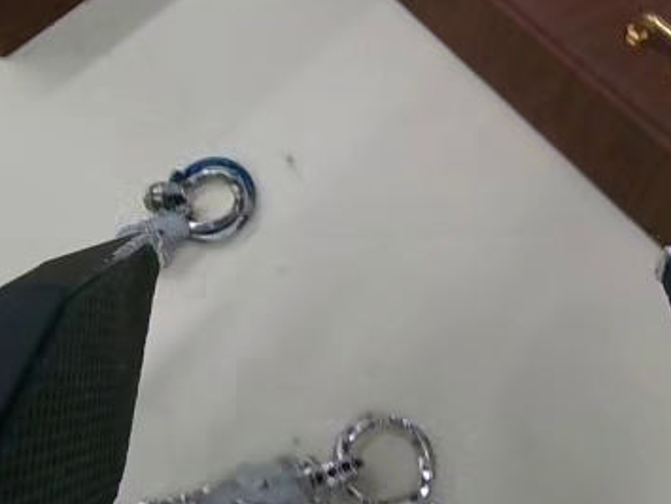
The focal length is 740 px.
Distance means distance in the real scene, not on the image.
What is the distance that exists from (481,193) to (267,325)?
0.206 ft

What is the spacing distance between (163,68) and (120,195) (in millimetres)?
43

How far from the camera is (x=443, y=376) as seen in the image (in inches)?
6.39

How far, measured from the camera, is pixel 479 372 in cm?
16.3

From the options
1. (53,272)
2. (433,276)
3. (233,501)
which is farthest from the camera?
(433,276)

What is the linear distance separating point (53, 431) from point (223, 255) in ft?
0.360

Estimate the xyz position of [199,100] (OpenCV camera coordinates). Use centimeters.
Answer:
(-3.7, -4.2, 20.3)

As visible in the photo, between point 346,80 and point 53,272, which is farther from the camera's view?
point 346,80

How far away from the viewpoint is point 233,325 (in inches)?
6.68

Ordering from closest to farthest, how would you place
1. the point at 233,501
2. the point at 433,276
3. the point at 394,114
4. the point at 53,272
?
the point at 53,272 → the point at 233,501 → the point at 433,276 → the point at 394,114

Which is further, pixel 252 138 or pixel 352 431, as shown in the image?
pixel 252 138

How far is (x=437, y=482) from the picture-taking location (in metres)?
0.152

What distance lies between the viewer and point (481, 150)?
0.192 meters

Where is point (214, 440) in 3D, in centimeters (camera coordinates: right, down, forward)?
(-2.5, 3.9, 15.8)

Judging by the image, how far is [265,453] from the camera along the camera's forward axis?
156mm

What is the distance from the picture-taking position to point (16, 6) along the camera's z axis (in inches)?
7.97

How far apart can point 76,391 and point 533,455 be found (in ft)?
0.352

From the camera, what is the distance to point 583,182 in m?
0.185

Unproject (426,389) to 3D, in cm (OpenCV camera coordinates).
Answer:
(2.0, 3.0, 16.1)

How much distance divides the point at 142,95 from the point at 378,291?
0.291 feet

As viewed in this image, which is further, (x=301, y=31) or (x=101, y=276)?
(x=301, y=31)

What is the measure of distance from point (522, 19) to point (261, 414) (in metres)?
0.110

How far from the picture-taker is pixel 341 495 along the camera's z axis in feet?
0.492
